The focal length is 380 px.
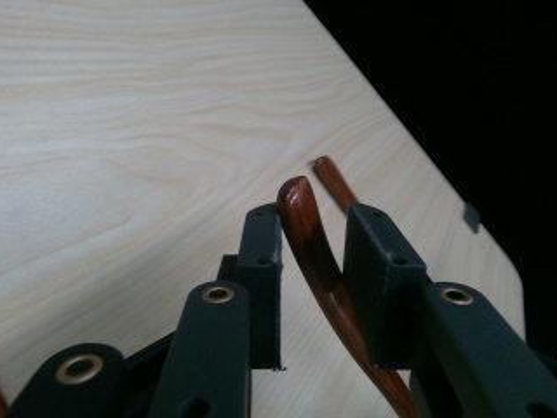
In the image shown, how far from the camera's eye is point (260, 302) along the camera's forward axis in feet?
0.243

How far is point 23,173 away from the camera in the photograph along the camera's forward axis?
0.115 m

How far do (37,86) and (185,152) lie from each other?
0.058 meters

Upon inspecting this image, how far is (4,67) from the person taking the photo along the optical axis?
5.11 inches

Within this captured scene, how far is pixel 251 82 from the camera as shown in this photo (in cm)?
23.7

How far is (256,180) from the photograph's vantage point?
18.7 centimetres

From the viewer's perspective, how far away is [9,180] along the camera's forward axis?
0.111m

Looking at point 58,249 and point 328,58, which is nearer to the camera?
point 58,249

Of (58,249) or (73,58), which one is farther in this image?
(73,58)

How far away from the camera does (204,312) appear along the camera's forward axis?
2.45 inches

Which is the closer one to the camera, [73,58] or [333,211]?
[73,58]

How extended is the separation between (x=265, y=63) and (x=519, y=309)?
301mm

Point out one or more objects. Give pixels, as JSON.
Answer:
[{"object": "handle", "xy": [307, 227]}]

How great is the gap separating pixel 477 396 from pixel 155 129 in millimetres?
149

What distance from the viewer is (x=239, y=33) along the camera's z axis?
0.858 ft

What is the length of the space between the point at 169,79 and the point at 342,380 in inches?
6.24

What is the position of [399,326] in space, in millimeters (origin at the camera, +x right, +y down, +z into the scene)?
(25, 24, 77)

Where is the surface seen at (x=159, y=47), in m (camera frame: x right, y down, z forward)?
(-0.061, -0.083, 0.194)
